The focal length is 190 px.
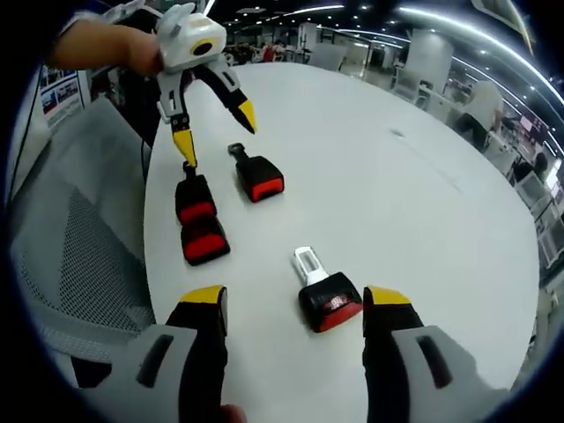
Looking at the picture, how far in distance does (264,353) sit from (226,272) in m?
0.095

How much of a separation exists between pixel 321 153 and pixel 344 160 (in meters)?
0.046

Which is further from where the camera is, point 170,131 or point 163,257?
point 170,131

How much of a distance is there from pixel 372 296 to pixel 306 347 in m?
0.103

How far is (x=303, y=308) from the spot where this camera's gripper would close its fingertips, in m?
0.042

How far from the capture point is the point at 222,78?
171mm

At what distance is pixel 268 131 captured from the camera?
15.04 inches

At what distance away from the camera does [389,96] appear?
2.371ft

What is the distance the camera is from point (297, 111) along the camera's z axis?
457mm

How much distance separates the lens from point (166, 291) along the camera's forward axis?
16.5 cm

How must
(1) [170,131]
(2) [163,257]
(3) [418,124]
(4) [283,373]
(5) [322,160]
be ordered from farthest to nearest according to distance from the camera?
(3) [418,124] → (1) [170,131] → (5) [322,160] → (2) [163,257] → (4) [283,373]

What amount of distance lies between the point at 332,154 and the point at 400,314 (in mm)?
322

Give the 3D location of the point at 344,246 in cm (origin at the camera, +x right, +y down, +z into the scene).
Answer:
(7.0, 4.1, 21.8)

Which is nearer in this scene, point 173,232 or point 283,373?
point 283,373

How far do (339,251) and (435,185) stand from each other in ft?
1.045

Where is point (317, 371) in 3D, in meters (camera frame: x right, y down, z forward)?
(0.029, 0.146, 0.125)

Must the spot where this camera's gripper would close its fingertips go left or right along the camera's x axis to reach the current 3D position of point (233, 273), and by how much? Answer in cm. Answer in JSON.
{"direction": "left", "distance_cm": 6.2}

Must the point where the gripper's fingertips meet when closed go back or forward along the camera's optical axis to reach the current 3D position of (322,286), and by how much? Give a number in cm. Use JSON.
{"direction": "forward", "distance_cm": 3.0}

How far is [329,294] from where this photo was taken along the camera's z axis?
150 millimetres

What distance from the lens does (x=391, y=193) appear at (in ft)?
0.951

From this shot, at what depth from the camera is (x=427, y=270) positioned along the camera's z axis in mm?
194

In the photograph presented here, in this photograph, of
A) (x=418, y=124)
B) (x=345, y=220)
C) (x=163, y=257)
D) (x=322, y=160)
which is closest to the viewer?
(x=163, y=257)

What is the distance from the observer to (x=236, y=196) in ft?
0.864

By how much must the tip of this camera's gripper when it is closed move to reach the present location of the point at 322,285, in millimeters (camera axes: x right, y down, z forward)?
(28, 4, 31)

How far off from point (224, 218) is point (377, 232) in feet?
0.678

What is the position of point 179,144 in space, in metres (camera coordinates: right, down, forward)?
(-0.132, -0.084, 0.193)

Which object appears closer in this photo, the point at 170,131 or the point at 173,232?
the point at 173,232
